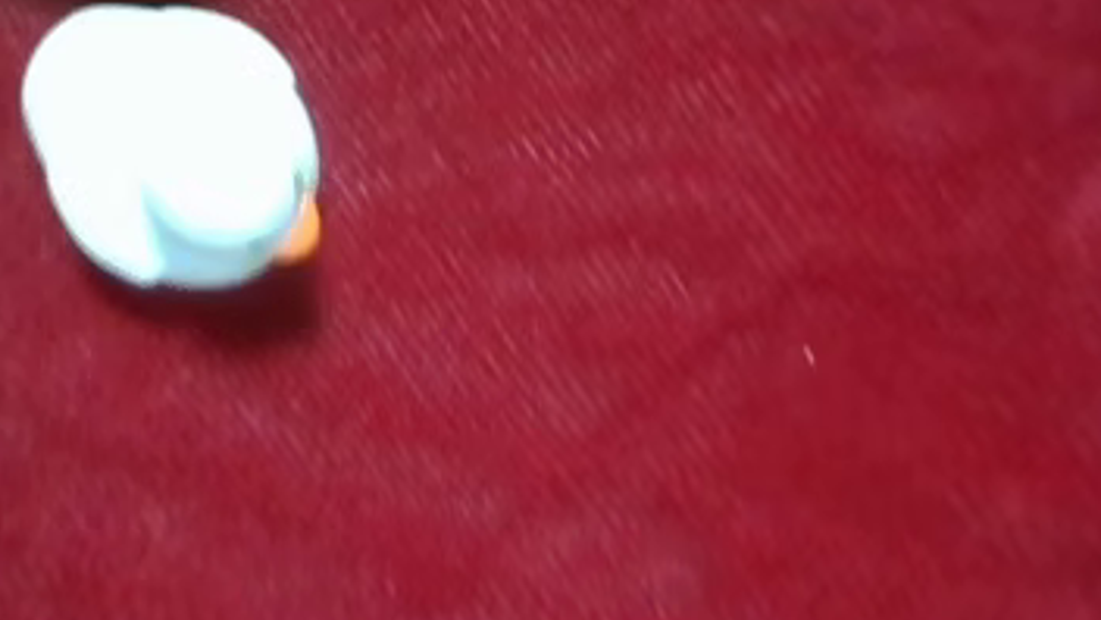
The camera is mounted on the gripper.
Q1. Let me know the depth of the tiny white rubber duck figurine. Measure in m. Return JSON.
A1. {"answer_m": 0.302}

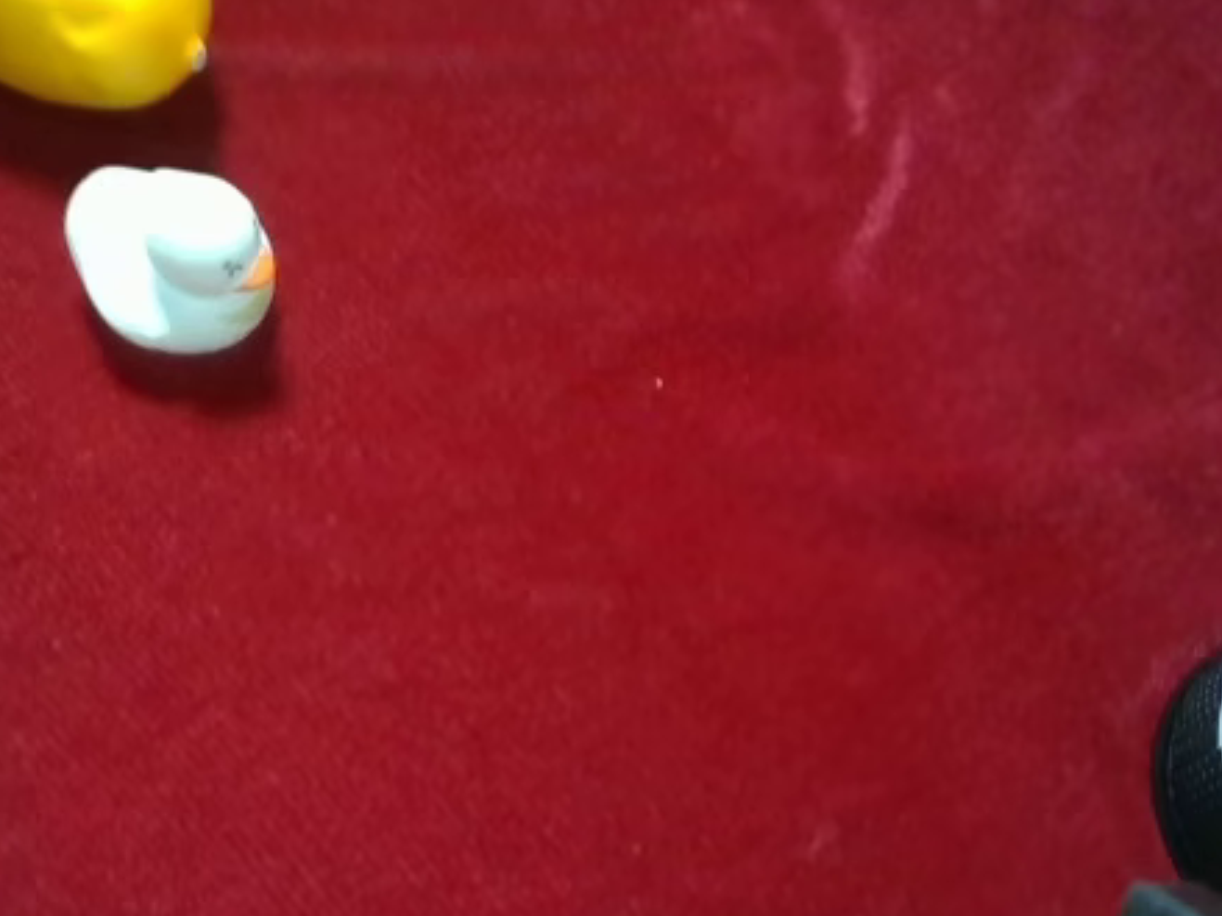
Q2. Let me know the depth of the tiny white rubber duck figurine. Measure in m. Return JSON.
A2. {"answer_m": 0.378}

